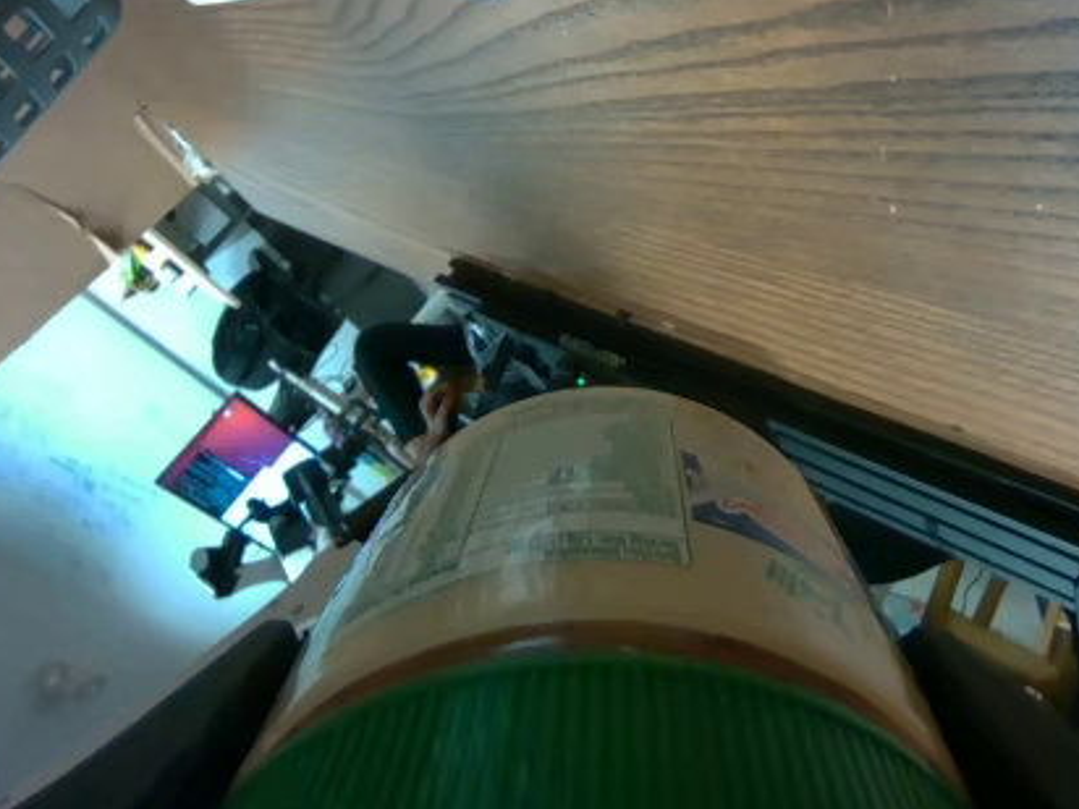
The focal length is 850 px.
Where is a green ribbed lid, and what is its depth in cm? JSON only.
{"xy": [546, 742], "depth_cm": 5.8}
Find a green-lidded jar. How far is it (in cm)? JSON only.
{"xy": [598, 661], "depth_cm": 6.3}
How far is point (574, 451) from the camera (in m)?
0.092
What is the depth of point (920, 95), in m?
0.187
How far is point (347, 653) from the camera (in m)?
0.072
